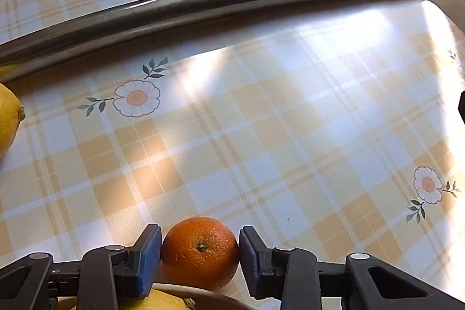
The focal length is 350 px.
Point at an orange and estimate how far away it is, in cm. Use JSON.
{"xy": [200, 254], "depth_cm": 14.3}
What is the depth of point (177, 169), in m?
0.200
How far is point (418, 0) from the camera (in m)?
0.339
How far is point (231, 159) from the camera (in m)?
0.207
